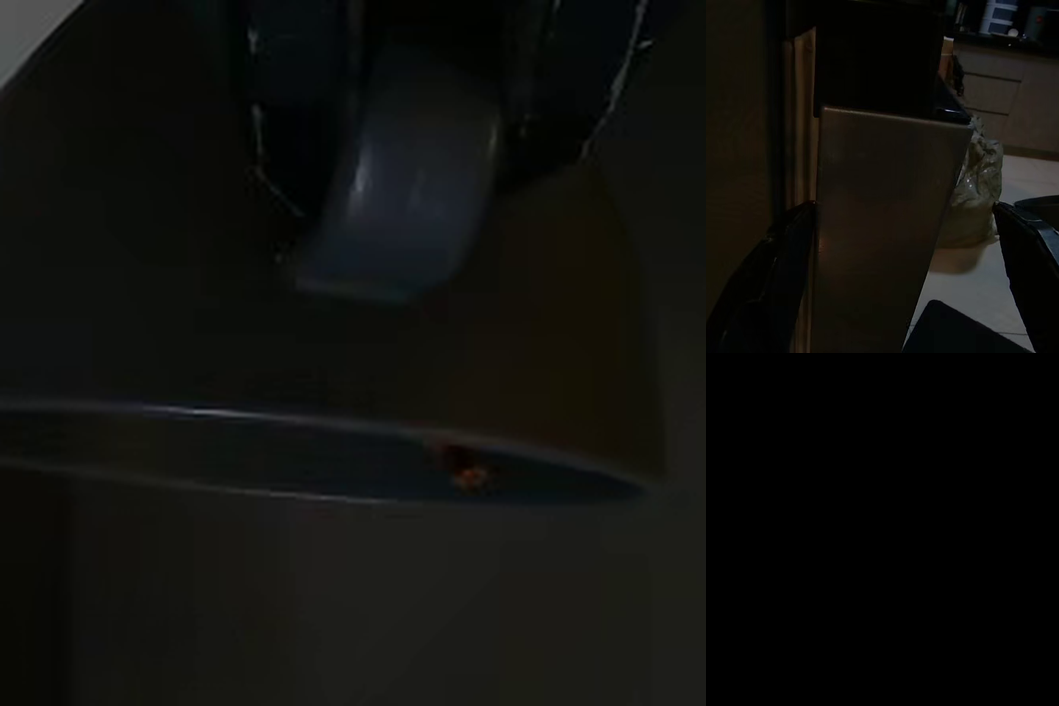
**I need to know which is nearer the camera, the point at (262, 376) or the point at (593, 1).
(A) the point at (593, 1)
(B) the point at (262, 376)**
(A)

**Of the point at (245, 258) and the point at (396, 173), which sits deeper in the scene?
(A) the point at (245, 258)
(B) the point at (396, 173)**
(A)

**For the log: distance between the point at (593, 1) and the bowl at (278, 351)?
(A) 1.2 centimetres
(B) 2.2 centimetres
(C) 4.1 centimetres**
(C)

